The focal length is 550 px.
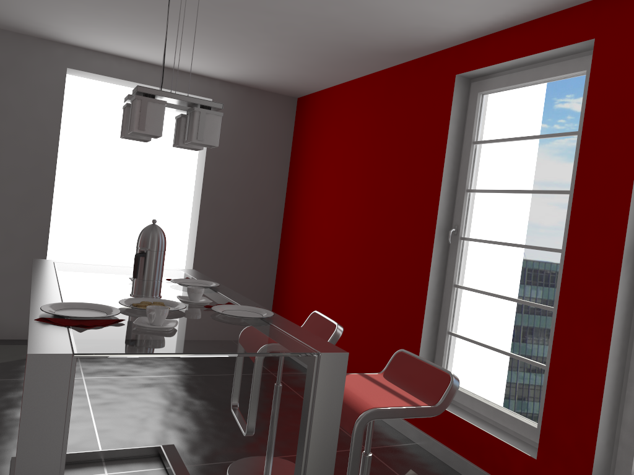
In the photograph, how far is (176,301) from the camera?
6.55ft

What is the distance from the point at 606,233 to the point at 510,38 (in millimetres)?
1323

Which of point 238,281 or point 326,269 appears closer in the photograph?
point 326,269

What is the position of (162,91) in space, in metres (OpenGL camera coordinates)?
(-0.53, 0.50, -1.87)

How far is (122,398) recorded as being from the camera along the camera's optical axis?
3697 mm

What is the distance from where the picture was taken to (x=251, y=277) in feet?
18.8

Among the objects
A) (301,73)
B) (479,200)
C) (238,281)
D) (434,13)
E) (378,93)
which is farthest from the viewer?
(238,281)

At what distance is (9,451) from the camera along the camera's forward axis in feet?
9.12

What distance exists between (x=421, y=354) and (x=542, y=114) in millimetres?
1665

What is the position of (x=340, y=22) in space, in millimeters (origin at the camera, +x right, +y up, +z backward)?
(149, 1347, -3437)

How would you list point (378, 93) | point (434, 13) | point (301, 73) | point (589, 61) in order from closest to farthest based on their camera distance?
point (589, 61) → point (434, 13) → point (378, 93) → point (301, 73)

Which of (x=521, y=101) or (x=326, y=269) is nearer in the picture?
(x=521, y=101)

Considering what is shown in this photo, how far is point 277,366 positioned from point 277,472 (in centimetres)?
207

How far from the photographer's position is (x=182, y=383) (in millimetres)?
4150

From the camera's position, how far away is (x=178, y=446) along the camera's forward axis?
307 cm

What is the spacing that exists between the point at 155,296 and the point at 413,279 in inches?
85.0

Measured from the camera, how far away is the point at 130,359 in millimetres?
4620

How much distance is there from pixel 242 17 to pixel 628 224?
2.57 m

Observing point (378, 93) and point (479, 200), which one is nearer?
point (479, 200)

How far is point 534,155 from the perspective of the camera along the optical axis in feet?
10.1

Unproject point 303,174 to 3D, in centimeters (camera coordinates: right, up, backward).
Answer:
(-14, 63, -548)

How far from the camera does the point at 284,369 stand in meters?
4.87

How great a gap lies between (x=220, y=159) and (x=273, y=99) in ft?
2.79
